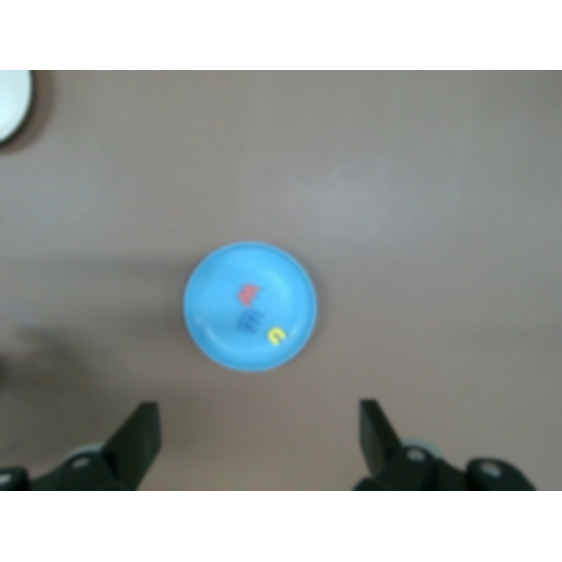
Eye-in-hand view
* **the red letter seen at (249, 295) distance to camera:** 0.52 meters
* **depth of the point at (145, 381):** 0.55 meters
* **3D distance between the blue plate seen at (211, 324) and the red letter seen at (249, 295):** 0.08 meters
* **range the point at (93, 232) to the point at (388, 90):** 0.49 meters
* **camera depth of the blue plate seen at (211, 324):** 0.53 meters
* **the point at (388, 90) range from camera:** 0.49 meters
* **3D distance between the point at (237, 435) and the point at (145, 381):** 0.18 meters
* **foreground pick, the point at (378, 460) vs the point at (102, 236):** the point at (378, 460)
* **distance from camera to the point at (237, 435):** 0.57 meters
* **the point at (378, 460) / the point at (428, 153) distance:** 0.49 meters
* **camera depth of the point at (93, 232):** 0.52 meters
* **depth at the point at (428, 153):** 0.50 meters
